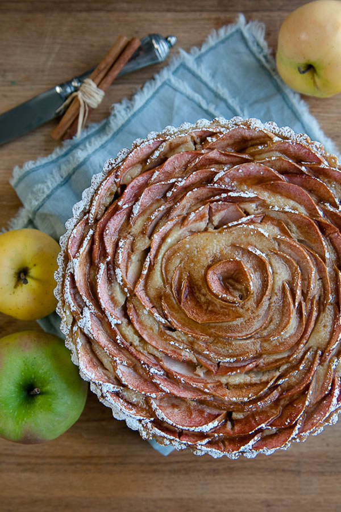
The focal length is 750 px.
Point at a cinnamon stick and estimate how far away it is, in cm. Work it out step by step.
Location: (96, 80)
Edge pixels: (53, 138), (125, 37)
Size in the image = sqrt((125 - 53)^2 + (138 - 37)^2) = 124 px
Real size: about 9.1 cm
Distance = focal length * real size / size in the image = 750 * 9.1 / 124 = 55.0 cm
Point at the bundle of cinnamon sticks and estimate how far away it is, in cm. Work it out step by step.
Location: (100, 81)
Edge pixels: (55, 139), (133, 38)
Size in the image = sqrt((133 - 55)^2 + (139 - 38)^2) = 128 px
Real size: about 9.4 cm
Distance = focal length * real size / size in the image = 750 * 9.4 / 128 = 55.1 cm
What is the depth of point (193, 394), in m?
0.45
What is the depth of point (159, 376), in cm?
45.1
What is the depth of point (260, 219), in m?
0.45
